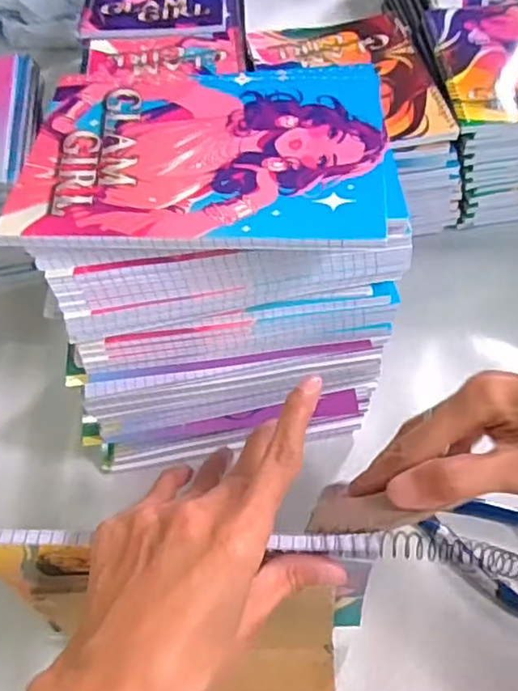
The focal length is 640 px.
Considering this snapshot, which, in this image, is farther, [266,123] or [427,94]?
[427,94]

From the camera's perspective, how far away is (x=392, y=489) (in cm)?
27.8

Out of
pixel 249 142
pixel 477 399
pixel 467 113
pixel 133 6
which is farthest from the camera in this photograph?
pixel 133 6

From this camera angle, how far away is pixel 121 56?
658 mm

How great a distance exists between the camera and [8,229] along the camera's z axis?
0.333 meters

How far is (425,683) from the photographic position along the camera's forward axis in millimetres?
380

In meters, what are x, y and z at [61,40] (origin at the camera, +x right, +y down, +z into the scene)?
(-0.263, -0.406, 0.905)

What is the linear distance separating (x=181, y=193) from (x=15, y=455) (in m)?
0.270

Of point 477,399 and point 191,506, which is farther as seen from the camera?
point 477,399

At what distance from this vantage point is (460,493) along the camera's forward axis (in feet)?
0.863

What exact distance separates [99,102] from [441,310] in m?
0.334

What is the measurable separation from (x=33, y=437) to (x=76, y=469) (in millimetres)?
44

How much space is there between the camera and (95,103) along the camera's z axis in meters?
0.402

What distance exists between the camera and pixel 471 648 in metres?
0.391

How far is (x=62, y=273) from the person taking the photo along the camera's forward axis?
0.348m

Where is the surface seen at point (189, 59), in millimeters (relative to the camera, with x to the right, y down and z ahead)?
(-66, -272, 645)

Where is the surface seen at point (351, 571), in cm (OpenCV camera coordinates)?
(5.4, 13.1, 35.9)

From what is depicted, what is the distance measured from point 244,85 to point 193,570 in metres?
0.292

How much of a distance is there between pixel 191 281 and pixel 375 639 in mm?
252

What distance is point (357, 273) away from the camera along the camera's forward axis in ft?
1.216

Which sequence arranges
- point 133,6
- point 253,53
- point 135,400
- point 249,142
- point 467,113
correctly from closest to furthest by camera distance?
1. point 249,142
2. point 135,400
3. point 467,113
4. point 253,53
5. point 133,6

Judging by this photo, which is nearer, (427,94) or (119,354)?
(119,354)

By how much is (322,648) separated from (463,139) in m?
0.427
